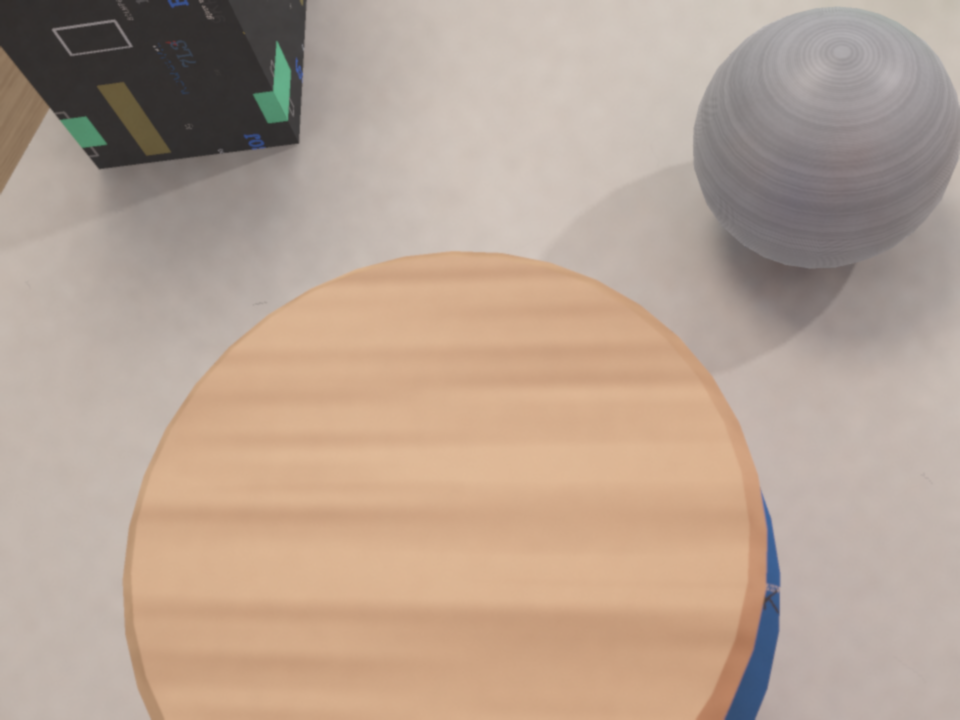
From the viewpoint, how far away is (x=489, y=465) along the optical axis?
0.118 meters

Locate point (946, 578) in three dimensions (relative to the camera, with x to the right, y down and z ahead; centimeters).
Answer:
(11.3, 5.3, 25.2)

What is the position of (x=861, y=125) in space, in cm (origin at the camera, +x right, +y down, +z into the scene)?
(8.8, -5.4, 24.0)

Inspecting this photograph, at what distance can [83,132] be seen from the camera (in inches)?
13.11

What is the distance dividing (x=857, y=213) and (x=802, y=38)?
4.4cm

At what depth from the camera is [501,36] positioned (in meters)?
0.350

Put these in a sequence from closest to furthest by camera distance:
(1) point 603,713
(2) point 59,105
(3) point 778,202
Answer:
(1) point 603,713, (3) point 778,202, (2) point 59,105

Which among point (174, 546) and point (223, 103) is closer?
point (174, 546)

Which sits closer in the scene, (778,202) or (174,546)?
(174,546)

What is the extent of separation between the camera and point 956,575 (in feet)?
0.827

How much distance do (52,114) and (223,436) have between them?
286 mm

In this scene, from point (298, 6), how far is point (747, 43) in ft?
0.548

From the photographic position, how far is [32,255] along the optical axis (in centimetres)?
33.9

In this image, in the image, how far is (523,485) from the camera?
116 mm

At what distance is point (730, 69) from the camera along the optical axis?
261 mm

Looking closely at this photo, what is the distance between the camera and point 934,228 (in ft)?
0.964

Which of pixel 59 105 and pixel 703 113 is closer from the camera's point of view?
pixel 703 113

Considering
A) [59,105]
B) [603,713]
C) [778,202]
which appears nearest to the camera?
[603,713]

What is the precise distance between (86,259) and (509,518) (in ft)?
0.856

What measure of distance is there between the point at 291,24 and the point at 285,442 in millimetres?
258

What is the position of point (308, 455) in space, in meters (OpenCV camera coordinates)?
(-0.020, 0.011, 0.122)

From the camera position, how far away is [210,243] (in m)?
0.331
